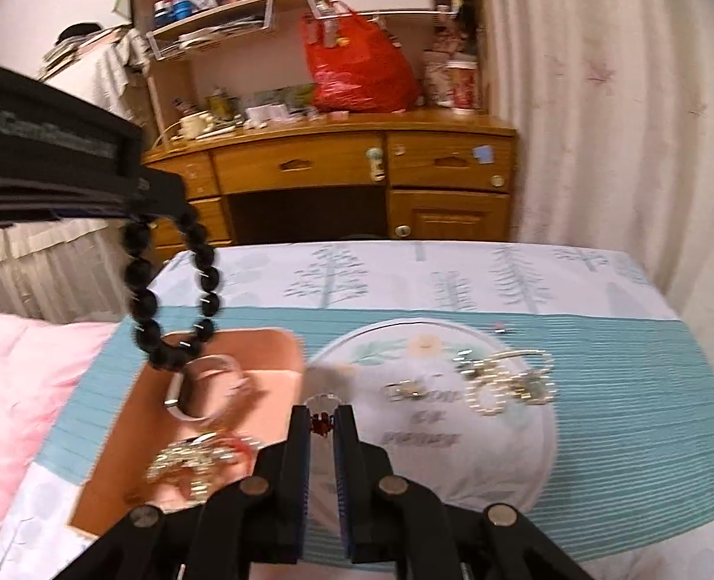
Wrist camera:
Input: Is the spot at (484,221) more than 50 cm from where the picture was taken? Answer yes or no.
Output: yes
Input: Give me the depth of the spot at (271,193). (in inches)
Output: Close to 49.8 in.
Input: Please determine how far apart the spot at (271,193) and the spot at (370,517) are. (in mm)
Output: Close to 1308 mm.
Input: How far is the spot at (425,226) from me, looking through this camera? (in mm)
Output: Close to 984 mm.
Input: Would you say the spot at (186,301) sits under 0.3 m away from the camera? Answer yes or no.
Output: no
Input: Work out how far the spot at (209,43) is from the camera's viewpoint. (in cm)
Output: It's about 88.8 cm away.
